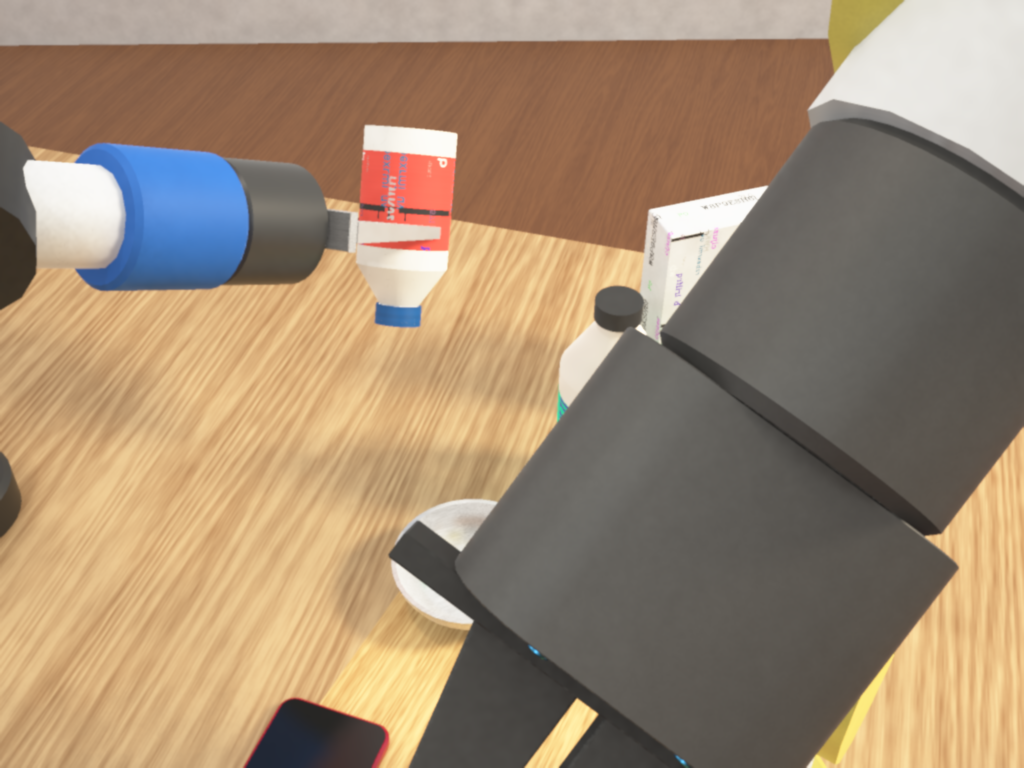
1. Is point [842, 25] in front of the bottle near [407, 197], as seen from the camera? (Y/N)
Y.
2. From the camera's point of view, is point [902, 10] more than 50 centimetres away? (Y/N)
N.
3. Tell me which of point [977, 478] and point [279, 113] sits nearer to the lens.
Point [977, 478].
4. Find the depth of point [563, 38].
Approx. 342 centimetres.
